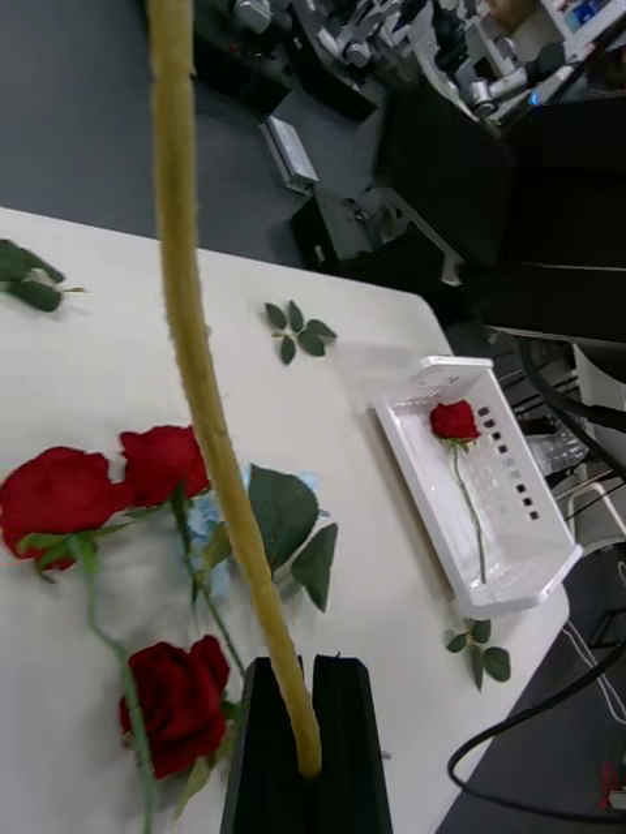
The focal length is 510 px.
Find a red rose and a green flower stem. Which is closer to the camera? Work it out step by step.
Red rose: at (181, 705), depth ~ 34.8 cm
Green flower stem: at (455, 447), depth ~ 89.1 cm
Compare the depths: 34.8 < 89.1
Closer to the camera: red rose
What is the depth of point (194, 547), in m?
0.439
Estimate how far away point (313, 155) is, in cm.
292.1
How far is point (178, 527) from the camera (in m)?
0.471
